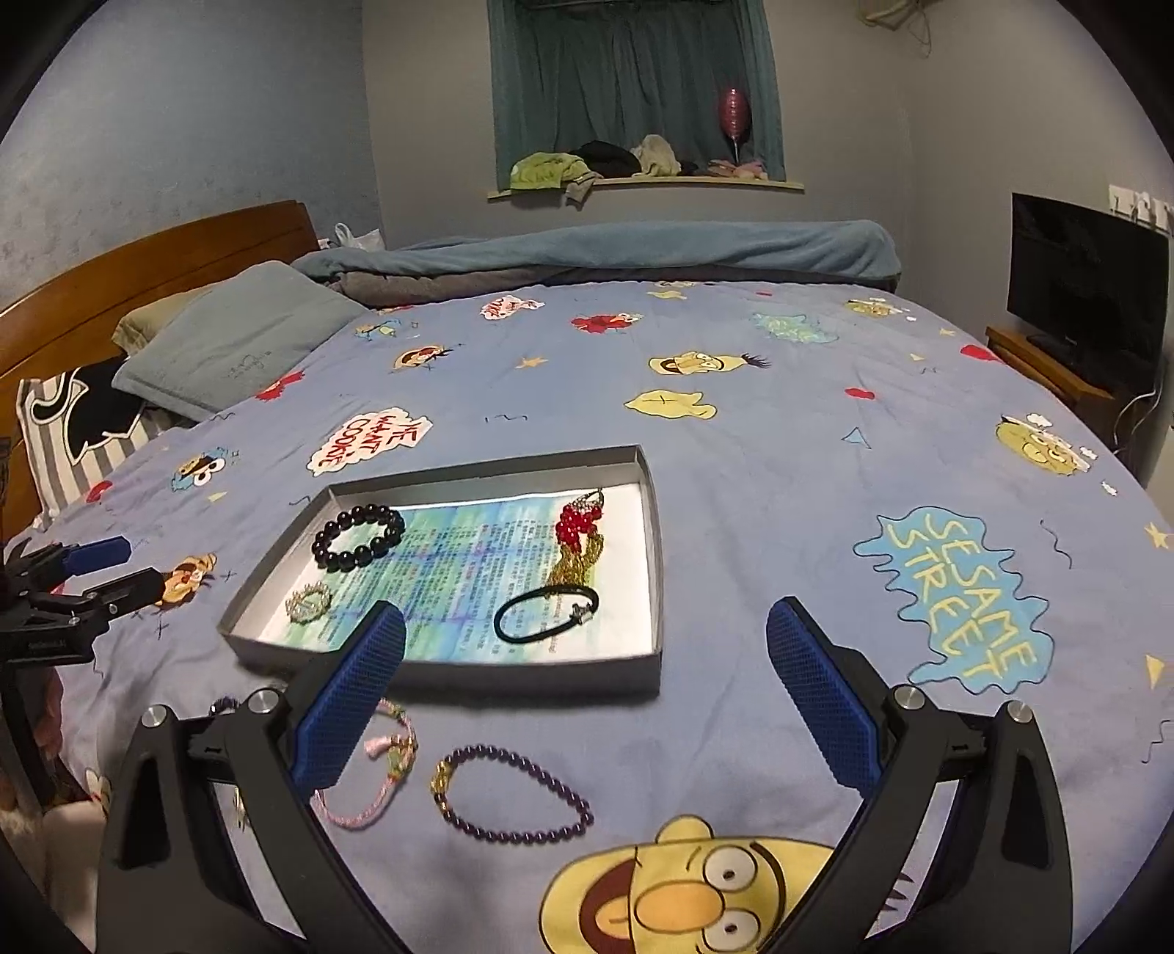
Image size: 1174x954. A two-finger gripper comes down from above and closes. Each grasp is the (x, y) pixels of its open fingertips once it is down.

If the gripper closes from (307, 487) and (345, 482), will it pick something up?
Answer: No

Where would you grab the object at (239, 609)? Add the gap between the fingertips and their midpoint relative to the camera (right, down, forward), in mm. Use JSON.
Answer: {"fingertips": [[245, 688], [272, 629]], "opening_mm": 51, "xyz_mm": [-221, 121, 234]}

